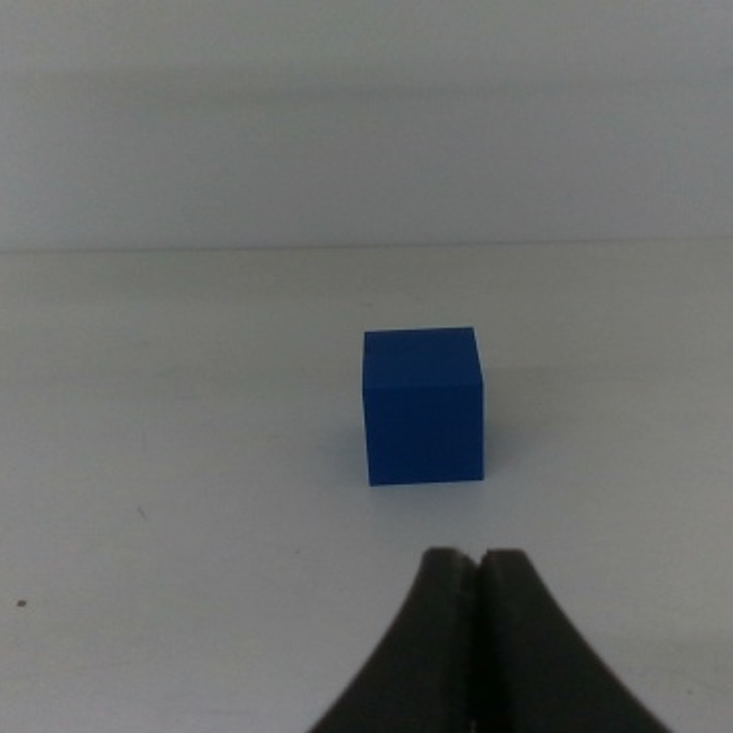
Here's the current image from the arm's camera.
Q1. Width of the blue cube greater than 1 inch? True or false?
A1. True

